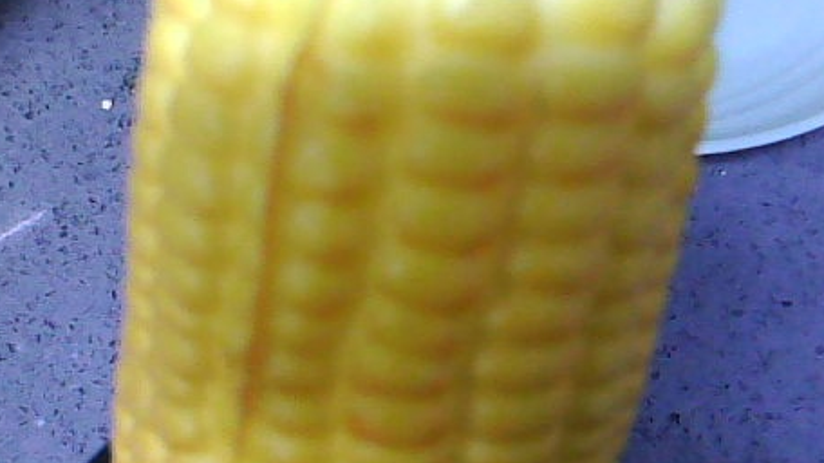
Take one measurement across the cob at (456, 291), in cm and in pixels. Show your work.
Real span ≈ 4.5 cm
Opposite edges: (128, 270), (662, 305)
Apparent span = √((662 − 128)² + (305 − 270)²) = 535 px
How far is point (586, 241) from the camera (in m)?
0.069
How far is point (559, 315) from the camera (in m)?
0.071
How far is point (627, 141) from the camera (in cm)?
6.6
